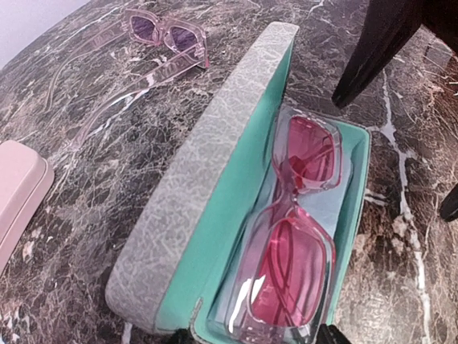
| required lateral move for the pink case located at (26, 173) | Left |
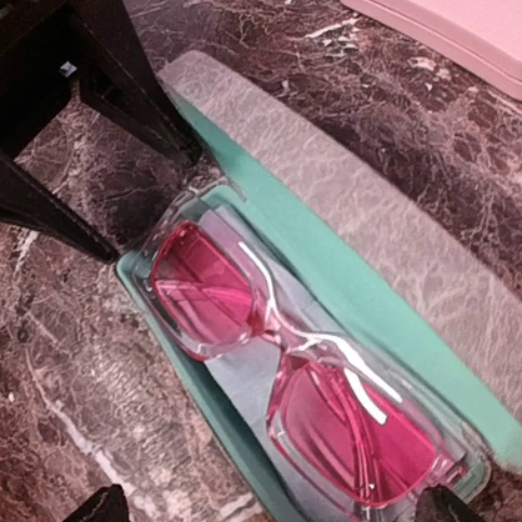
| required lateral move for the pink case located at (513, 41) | Right |
